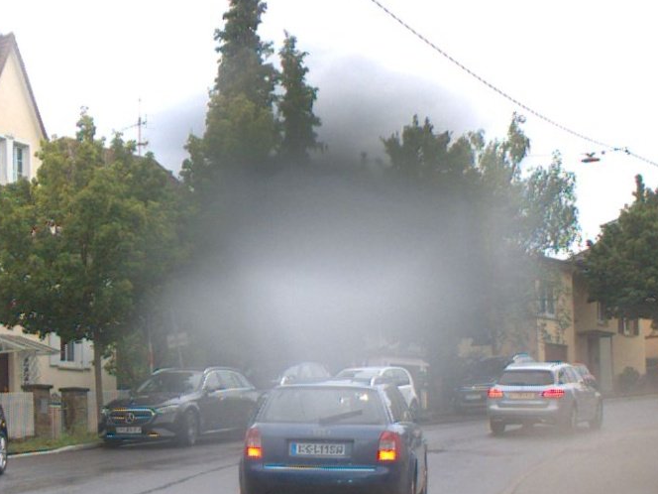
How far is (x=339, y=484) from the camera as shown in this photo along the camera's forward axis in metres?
14.8

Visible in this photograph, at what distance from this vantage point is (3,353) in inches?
1577

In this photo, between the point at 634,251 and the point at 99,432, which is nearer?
the point at 99,432

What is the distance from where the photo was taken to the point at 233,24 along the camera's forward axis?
52.2 metres

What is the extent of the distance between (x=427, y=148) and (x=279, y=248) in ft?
37.4

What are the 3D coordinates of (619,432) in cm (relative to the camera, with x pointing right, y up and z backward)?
(586, -359, -3308)

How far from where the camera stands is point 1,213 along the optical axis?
33.2 metres

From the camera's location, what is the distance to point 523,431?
3512 cm

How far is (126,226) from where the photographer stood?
3322cm

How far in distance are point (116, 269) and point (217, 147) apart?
365 inches

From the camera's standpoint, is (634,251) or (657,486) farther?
(634,251)

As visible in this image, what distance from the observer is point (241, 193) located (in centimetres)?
4076

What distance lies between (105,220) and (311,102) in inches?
833

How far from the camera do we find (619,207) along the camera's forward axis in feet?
234

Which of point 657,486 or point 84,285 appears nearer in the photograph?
point 657,486

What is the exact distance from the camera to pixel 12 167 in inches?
1622

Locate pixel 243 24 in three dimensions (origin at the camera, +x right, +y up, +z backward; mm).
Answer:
(-2815, 6871, -52574)

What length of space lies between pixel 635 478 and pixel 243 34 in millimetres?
33648

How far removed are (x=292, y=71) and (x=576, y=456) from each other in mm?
28195

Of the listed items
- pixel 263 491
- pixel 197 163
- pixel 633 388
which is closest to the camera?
pixel 263 491

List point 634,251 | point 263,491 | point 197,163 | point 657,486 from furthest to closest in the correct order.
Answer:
point 634,251 → point 197,163 → point 657,486 → point 263,491

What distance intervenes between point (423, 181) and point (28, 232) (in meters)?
20.2

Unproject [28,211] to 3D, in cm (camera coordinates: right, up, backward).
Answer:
(-632, 73, -3331)
